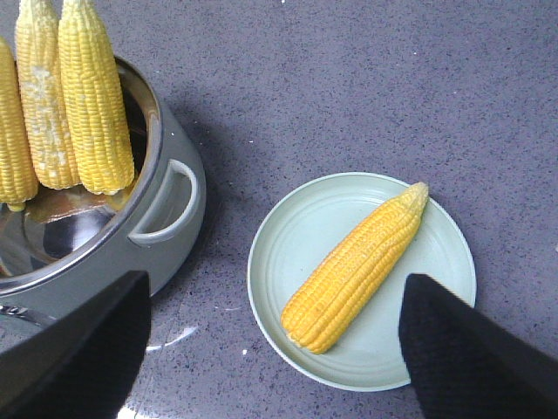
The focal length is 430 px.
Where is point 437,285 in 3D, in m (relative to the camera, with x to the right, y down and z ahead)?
(0.040, 0.023, 0.111)

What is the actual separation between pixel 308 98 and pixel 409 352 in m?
0.431

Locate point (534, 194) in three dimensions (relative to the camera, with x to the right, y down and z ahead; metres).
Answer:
(0.245, -0.001, 0.419)

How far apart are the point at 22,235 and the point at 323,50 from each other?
399 mm

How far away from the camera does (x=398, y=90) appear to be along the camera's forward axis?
0.501 meters

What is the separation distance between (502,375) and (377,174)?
1.171 ft

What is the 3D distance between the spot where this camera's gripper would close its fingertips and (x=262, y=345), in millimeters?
287

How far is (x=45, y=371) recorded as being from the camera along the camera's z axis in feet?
0.230

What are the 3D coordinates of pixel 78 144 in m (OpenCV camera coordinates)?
(-0.174, -0.045, 0.379)

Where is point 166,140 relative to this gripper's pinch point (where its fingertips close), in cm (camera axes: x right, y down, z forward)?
(-9.1, -7.4, 23.2)

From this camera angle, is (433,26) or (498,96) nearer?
(498,96)

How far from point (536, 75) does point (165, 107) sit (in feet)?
1.317

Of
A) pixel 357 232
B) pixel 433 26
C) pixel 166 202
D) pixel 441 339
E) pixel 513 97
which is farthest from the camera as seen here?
pixel 433 26

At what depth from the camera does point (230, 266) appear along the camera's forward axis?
428mm

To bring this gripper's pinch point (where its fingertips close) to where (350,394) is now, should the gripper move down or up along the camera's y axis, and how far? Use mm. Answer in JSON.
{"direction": "down", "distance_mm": 133}

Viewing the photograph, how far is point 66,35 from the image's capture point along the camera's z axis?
345 millimetres

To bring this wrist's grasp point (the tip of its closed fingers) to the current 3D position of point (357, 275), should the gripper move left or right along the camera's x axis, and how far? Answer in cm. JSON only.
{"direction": "right", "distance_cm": 6.4}

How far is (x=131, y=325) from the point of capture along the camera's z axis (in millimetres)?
102

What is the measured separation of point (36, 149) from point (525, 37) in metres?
0.540

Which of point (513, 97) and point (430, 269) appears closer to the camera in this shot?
point (430, 269)

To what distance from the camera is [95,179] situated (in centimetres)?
39.1

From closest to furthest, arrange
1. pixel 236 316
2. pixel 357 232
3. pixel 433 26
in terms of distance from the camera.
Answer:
pixel 357 232 < pixel 236 316 < pixel 433 26

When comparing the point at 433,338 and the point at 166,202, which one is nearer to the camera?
the point at 433,338

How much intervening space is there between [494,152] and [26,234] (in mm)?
479

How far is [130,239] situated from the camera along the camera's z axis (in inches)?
12.83

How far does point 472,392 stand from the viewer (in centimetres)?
8.3

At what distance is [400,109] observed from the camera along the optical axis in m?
0.488
